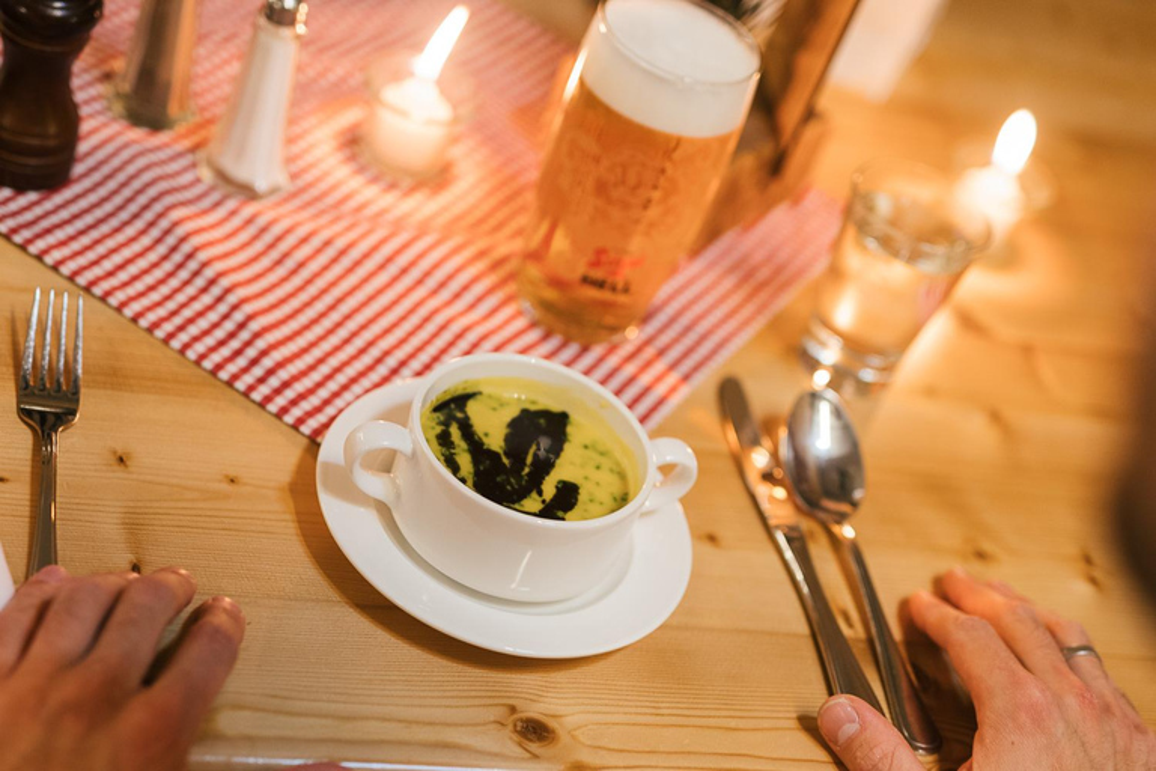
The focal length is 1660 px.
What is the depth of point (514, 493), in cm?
66.9
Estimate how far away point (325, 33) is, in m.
0.995
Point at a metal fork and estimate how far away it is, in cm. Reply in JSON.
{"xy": [50, 411], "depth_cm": 69.4}
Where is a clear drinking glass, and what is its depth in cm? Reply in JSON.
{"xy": [890, 267], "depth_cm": 87.5}
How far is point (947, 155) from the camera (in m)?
1.151
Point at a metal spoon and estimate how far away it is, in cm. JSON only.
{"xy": [834, 505], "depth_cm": 79.2}
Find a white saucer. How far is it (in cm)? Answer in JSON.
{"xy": [489, 613], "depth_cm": 66.1}
